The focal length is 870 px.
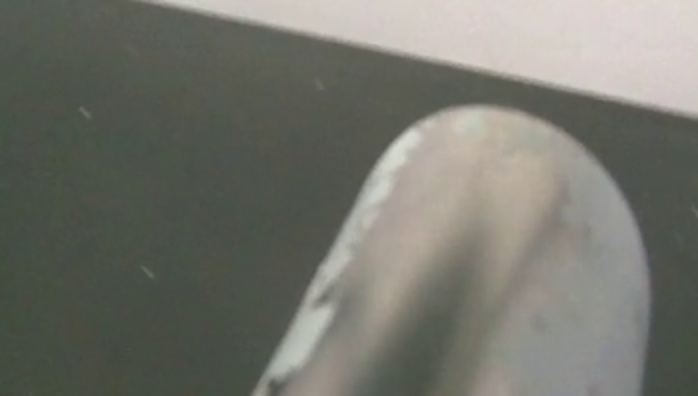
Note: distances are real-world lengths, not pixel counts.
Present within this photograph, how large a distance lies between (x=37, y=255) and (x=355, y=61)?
248mm

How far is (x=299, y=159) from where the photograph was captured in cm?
53.7

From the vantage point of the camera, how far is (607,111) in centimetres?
56.4

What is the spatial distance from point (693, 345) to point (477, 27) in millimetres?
269

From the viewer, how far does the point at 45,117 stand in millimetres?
574

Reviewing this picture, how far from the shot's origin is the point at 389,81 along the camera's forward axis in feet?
1.94

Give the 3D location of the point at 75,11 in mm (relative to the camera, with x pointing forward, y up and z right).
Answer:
(665, 142, -207)

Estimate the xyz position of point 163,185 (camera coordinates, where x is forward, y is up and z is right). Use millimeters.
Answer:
(526, 8, -110)

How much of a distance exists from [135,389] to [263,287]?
84mm

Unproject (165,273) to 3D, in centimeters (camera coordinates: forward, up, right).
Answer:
(47.8, -4.1, -9.9)

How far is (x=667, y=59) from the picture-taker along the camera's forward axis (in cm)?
55.8

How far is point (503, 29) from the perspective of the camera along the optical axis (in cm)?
59.1

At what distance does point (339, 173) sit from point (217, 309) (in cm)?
11.9

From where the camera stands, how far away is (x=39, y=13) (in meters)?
0.66

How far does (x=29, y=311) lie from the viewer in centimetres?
46.2

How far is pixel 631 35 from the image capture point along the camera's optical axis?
556 millimetres

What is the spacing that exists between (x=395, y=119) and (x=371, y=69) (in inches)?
2.26
